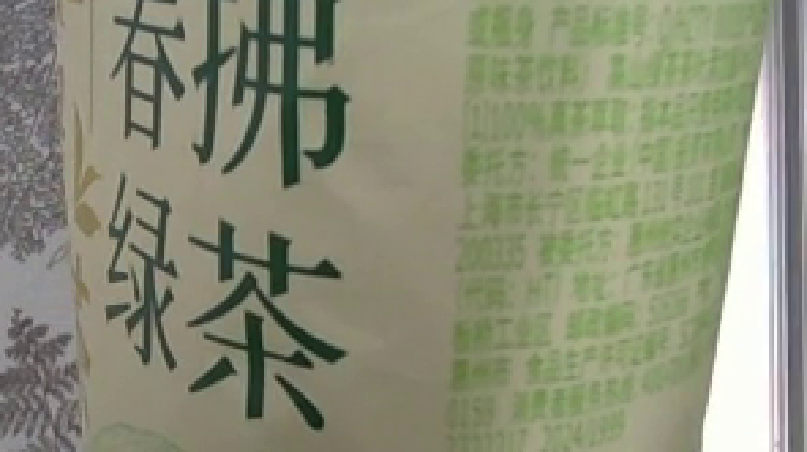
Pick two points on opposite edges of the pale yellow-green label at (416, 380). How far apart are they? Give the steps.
Actual size ≈ 4.8 cm
Edge pixels: (88, 360), (705, 398)
Size in the image = √((705 - 88)² + (398 - 360)²) = 618 px
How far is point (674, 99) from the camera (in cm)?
6.6
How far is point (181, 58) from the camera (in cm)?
6.8
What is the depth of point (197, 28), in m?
0.066
